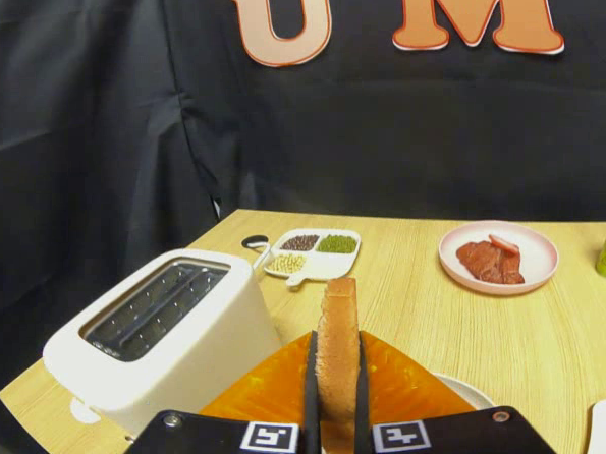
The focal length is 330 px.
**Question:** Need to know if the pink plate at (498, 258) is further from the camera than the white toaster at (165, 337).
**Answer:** Yes

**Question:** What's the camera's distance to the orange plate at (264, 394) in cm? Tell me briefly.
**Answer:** Close to 9.5 centimetres.

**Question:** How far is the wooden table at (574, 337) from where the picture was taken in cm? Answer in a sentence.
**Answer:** It's about 29.5 centimetres away.

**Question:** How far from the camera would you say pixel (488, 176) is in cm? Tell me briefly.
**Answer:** Roughly 65.7 centimetres.

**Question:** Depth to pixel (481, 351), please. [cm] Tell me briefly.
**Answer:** Roughly 33.1 centimetres.

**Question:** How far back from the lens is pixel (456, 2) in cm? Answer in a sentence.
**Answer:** It's 46.9 centimetres away.

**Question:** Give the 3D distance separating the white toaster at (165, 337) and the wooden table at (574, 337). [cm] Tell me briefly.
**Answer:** Roughly 44.8 centimetres in a straight line.

